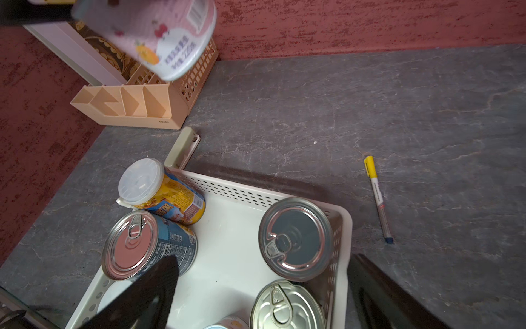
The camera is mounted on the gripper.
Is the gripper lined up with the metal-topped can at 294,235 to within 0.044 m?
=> no
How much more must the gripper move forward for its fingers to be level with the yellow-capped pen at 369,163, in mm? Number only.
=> 239
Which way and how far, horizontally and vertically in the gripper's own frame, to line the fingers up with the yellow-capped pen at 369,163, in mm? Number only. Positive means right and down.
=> [199, 66]
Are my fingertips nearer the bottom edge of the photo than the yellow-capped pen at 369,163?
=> yes
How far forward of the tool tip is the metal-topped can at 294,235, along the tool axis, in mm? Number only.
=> 95
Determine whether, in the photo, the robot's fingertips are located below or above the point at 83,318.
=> above
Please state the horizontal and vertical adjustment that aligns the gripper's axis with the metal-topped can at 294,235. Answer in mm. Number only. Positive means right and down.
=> [40, 82]
